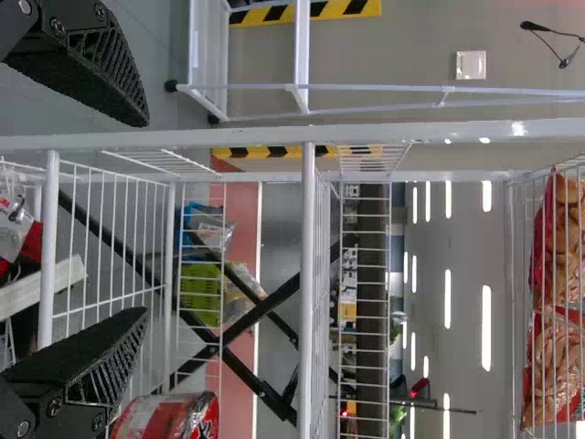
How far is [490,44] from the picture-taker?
1517 mm

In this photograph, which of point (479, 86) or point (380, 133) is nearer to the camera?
point (380, 133)

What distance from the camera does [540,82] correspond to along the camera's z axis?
147.4 cm

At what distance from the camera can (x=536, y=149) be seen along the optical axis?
1.465 meters

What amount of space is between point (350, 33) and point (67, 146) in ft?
5.093

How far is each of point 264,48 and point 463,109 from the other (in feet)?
3.084

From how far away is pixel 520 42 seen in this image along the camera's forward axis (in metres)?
1.502

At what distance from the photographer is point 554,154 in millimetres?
1457

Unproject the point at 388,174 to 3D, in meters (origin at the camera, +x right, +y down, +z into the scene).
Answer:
(0.149, -0.065, 0.557)

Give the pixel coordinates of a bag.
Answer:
[552,367]

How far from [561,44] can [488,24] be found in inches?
11.74

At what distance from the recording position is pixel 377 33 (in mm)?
1600

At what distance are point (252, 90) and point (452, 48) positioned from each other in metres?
0.899

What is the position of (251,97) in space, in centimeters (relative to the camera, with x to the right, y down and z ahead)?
(-18.8, -55.8, 168.8)

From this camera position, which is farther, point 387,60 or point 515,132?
point 387,60

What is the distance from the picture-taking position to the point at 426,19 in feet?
5.140

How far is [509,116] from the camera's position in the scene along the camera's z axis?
1.480 m
